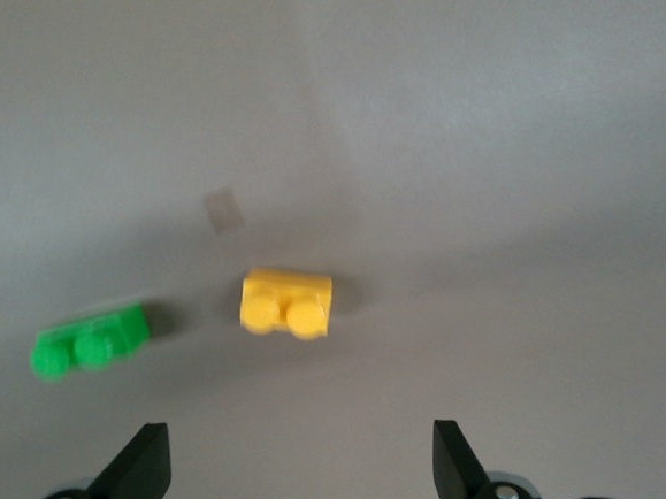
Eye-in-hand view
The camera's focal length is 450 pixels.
Query: In this image, which is closer: the surface at (167, 0) or the surface at (240, 444)?
Result: the surface at (167, 0)
Query: How far apart, point to point, are the surface at (240, 444) and the surface at (391, 40)? I need it in mm. No need to be exact. Don't use digits.
Result: three hundred forty millimetres
Query: please estimate depth for the surface at (263, 463)
I need it in mm. No need to be exact. Don't use digits.
Result: three hundred seventy-six millimetres
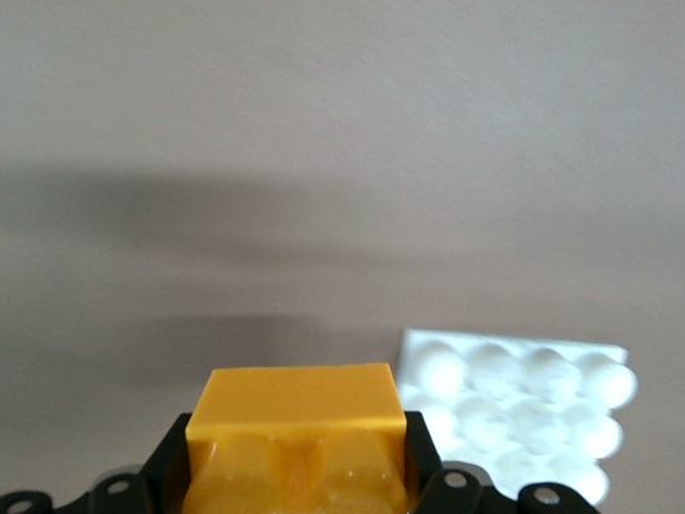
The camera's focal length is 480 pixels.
Query: How far apart, point to point, are the surface at (113, 456) and the surface at (549, 320)? I need it in mm. No need to be exact. Don't use digits.
Result: two hundred fifty-nine millimetres
Query: please estimate depth for the surface at (533, 298)
I need it in mm. No need to be exact. Don't use digits.
Result: two hundred sixty-seven millimetres
